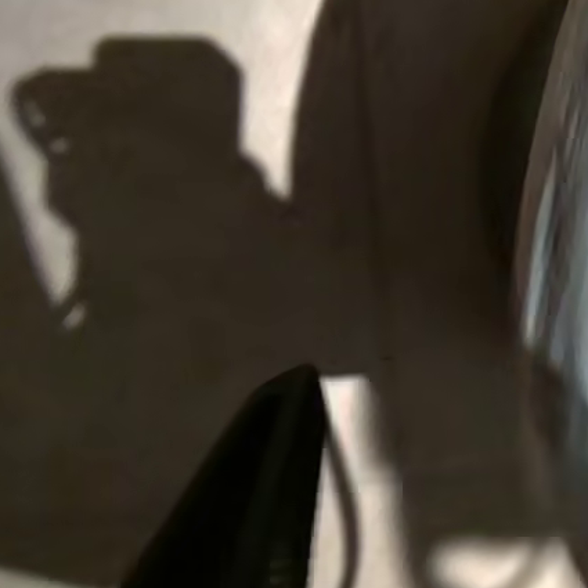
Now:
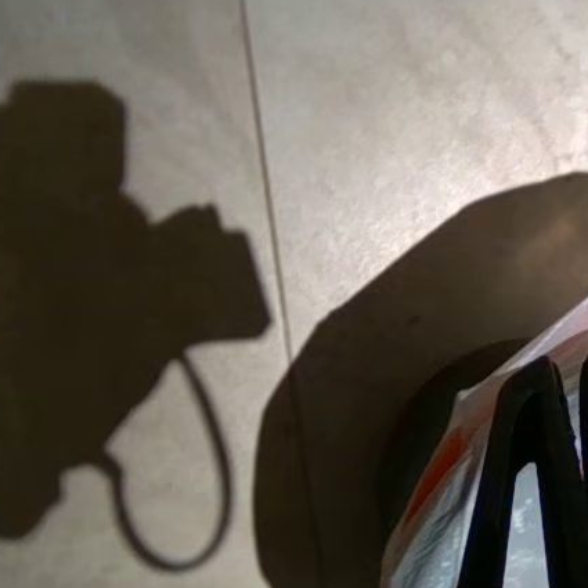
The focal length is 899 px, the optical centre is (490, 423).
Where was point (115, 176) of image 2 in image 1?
out of view
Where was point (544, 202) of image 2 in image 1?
out of view
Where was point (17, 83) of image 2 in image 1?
out of view
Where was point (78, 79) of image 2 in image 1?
out of view
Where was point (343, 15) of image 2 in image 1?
out of view
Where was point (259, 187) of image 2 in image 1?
out of view
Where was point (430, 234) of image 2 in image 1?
out of view
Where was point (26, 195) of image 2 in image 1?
out of view
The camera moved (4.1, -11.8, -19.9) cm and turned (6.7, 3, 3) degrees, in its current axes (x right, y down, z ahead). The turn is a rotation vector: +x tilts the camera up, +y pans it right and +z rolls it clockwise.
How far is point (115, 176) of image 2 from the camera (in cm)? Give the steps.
In image 1: out of view, so can't triangulate
Depth by eye ≈ 51.7 cm
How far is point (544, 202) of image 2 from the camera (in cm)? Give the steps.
In image 1: out of view, so can't triangulate
Depth by eye ≈ 56.6 cm
